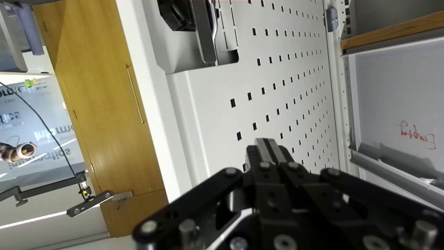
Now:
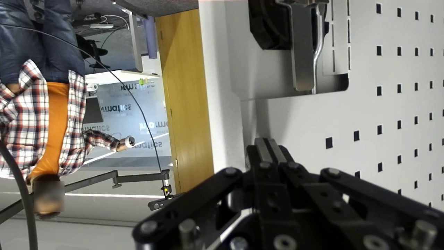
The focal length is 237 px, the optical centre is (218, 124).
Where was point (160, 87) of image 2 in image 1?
[54, 87]
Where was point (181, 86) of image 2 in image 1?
[82, 84]
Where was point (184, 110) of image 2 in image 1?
[90, 109]
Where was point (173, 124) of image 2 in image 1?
[79, 127]
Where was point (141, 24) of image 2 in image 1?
[13, 14]
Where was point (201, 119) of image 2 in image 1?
[112, 116]
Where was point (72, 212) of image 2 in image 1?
out of view
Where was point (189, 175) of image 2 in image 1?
[110, 177]
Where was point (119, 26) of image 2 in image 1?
out of view
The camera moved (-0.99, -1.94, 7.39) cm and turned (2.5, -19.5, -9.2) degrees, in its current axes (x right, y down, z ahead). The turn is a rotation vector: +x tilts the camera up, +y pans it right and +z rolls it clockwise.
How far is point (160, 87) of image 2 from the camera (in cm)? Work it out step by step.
In image 1: (54, 87)
Lens distortion: small
Without the rotation = (54, 87) rotated by (-2.5, 19.5, 9.2) degrees = (160, 86)
Parallax in y = 86 - 87 = -1 px, too small to triangulate
Depth by eye: about 345.9 cm
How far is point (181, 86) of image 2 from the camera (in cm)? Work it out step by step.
In image 1: (82, 84)
Lens distortion: small
Without the rotation = (82, 84) rotated by (-2.5, 19.5, 9.2) degrees = (181, 86)
Parallax in x = 181 - 181 = 0 px, too small to triangulate
Depth by eye: about 315.5 cm
